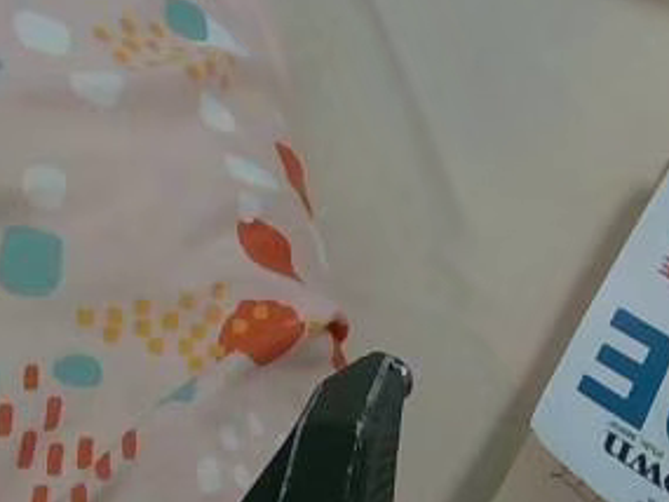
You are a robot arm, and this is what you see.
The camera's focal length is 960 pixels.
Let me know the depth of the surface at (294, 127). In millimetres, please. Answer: 440 millimetres or so.
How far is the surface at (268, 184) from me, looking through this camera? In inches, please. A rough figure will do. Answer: About 14 inches.
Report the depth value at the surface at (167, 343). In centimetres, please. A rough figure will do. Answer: Maybe 28 centimetres.
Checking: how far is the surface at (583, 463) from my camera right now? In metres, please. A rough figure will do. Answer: The surface at (583, 463) sits about 0.28 metres away.
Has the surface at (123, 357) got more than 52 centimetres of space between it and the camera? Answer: no
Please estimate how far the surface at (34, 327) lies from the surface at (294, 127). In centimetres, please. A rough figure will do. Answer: That's roughly 20 centimetres.
